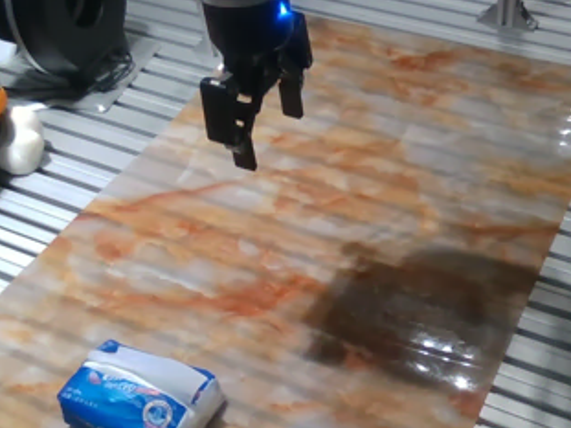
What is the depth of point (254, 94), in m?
0.76
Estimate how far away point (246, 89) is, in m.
0.76
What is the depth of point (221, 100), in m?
0.73
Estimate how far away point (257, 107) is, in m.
0.77
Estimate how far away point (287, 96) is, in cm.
84.7
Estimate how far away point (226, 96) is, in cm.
72.5
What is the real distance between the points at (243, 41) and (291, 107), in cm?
14.2
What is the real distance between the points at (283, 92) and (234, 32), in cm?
13.7
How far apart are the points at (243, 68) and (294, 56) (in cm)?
11.2
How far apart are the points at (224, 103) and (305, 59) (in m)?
0.13
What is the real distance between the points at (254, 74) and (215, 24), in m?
0.06
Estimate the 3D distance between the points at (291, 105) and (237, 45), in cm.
13.8
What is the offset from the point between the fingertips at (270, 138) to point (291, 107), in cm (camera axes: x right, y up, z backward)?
1.8, 3.5, -1.8
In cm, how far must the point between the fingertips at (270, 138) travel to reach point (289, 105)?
4.4
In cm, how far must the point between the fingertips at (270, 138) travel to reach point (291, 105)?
4.4
